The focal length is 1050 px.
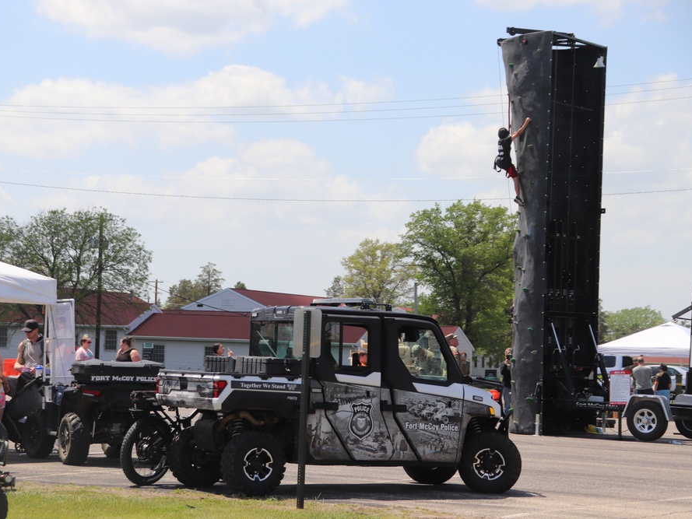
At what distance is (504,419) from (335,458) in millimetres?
2381

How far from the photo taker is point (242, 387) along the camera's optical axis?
11.3 m

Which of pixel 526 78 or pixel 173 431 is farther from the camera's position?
pixel 526 78

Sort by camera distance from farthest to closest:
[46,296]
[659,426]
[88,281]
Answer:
1. [88,281]
2. [659,426]
3. [46,296]

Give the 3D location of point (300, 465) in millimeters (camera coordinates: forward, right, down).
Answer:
(10627, -463, 2082)

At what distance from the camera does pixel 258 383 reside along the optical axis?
449 inches

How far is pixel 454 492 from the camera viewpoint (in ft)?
41.0

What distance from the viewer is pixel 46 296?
16.1 metres

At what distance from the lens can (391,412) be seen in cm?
1197

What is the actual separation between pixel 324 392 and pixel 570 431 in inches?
547

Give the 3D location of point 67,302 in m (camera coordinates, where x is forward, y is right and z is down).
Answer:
(17.73, -4.71, 0.72)

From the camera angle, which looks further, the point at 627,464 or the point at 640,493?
the point at 627,464

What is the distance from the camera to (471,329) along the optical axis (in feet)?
241

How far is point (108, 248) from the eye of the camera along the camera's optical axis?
236 ft

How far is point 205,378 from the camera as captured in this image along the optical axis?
11.5 meters

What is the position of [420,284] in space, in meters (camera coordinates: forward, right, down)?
(76.58, 5.43, 1.81)

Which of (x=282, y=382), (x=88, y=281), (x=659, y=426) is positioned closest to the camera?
(x=282, y=382)

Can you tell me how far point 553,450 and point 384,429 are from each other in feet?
27.1

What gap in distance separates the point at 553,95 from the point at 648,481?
12.0m

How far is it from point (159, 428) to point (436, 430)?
321 cm

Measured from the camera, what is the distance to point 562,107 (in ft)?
80.3

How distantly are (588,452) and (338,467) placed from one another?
5.65m
